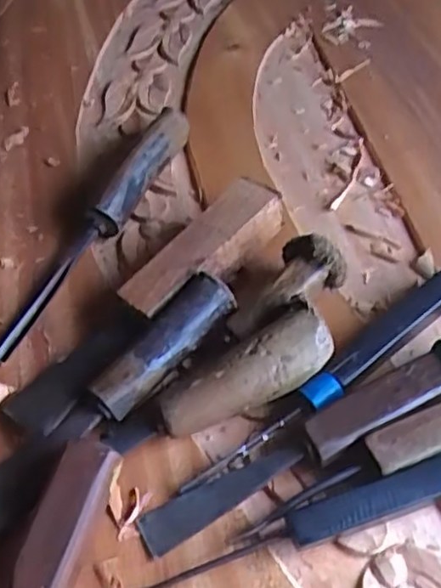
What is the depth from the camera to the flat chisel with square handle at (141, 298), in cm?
42.9
